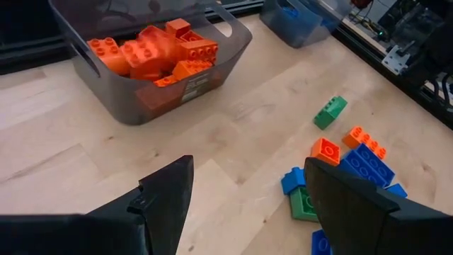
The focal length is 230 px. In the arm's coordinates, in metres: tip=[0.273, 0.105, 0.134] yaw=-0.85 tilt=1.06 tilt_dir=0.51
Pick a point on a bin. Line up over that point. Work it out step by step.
Bin: pixel (90, 18)
Spot straight below the gripper: (185, 239)
Gap right in the image ~ -0.151 m
Gap up in the image ~ 0.214 m
Image right, in the arm's axes = (cos(yaw), sin(yaw)) = (cos(-0.85), sin(-0.85)) = (0.660, -0.751)
Image up, in the arm's axes = (-sin(yaw), cos(yaw)) = (0.751, 0.660)
Move = gap right * image right + gap up * image up = -0.151 * (0.660, -0.751) + 0.214 * (0.751, 0.660) = (0.061, 0.255) m
Target = tip + move = (0.273, 0.105) + (0.061, 0.255) = (0.334, 0.360) m
Distance to move = sqrt(0.061**2 + 0.255**2) = 0.262 m
Lined up to begin with (within 0.02 m)? 0.262 >= 0.02, so no
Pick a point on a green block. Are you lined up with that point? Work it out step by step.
Green block: pixel (302, 210)
Spot straight below the gripper: (185, 239)
Gap right in the image ~ 0.122 m
Gap up in the image ~ 0.036 m
Image right, in the arm's axes = (cos(yaw), sin(yaw)) = (cos(-0.85), sin(-0.85)) = (0.660, -0.751)
Image up, in the arm's axes = (-sin(yaw), cos(yaw)) = (0.751, 0.660)
Move = gap right * image right + gap up * image up = 0.122 * (0.660, -0.751) + 0.036 * (0.751, 0.660) = (0.108, -0.068) m
Target = tip + move = (0.273, 0.105) + (0.108, -0.068) = (0.381, 0.037) m
Distance to move = sqrt(0.108**2 + (-0.068)**2) = 0.128 m
Lined up (within 0.02 m)? 0.128 >= 0.02, so no
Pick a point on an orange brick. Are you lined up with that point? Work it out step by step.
Orange brick: pixel (324, 149)
Spot straight below the gripper: (185, 239)
Gap right in the image ~ 0.176 m
Gap up in the image ~ 0.126 m
Image right, in the arm's axes = (cos(yaw), sin(yaw)) = (cos(-0.85), sin(-0.85)) = (0.660, -0.751)
Image up, in the arm's axes = (-sin(yaw), cos(yaw)) = (0.751, 0.660)
Move = gap right * image right + gap up * image up = 0.176 * (0.660, -0.751) + 0.126 * (0.751, 0.660) = (0.211, -0.049) m
Target = tip + move = (0.273, 0.105) + (0.211, -0.049) = (0.484, 0.056) m
Distance to move = sqrt(0.211**2 + (-0.049)**2) = 0.217 m
Lined up (within 0.02 m)? 0.217 >= 0.02, so no
